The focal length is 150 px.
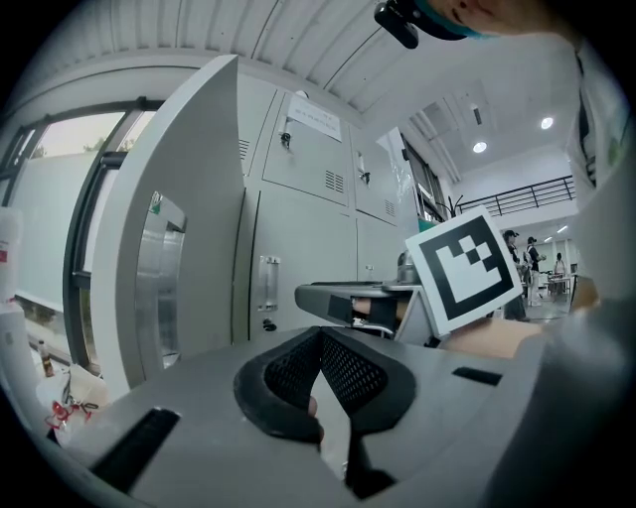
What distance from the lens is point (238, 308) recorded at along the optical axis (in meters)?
0.257

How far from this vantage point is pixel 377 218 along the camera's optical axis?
519mm

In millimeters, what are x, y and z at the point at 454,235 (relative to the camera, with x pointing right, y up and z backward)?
(85, 11, -75)

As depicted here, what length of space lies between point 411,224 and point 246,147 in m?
0.970

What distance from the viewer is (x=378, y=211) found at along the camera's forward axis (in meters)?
0.529

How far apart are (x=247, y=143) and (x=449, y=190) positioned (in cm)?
685.6

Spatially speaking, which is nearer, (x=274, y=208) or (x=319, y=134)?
(x=274, y=208)

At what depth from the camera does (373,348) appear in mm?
69

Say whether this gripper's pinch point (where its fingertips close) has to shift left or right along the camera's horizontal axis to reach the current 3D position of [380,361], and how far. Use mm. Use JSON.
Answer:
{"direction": "right", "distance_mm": 20}

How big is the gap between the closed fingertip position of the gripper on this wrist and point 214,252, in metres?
0.147

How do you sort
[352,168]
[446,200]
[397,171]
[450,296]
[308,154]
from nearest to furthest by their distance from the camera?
[450,296], [308,154], [352,168], [397,171], [446,200]

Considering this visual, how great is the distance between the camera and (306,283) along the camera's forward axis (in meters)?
0.333

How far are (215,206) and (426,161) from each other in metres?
5.972

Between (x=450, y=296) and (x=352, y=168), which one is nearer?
(x=450, y=296)

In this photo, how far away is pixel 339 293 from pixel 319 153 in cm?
45.2

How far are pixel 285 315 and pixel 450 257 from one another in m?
0.297

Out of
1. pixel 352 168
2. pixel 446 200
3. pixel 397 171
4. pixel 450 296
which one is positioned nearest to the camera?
pixel 450 296

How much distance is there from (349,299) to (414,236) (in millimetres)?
70

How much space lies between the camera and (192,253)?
3.88 inches

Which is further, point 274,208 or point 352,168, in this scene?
point 352,168

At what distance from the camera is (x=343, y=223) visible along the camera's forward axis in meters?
0.422

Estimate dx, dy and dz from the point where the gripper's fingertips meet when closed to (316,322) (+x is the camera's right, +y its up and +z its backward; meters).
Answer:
(-0.014, -0.111, -0.219)

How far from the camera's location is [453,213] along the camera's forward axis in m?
1.267

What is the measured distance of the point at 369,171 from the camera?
1.772ft

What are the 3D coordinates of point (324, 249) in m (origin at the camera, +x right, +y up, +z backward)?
(0.013, 0.008, -0.374)

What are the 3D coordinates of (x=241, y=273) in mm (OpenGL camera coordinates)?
(-150, -41, -271)

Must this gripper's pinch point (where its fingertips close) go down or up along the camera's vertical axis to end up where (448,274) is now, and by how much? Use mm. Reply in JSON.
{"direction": "up", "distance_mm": 40}
